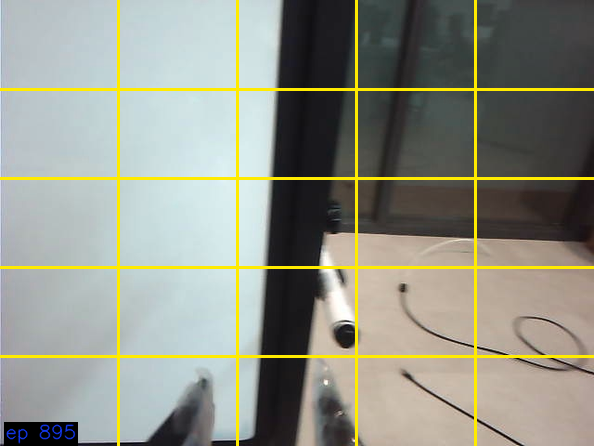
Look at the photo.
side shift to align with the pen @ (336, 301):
Right by 27 millimetres.
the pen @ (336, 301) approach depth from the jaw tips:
137 millimetres.
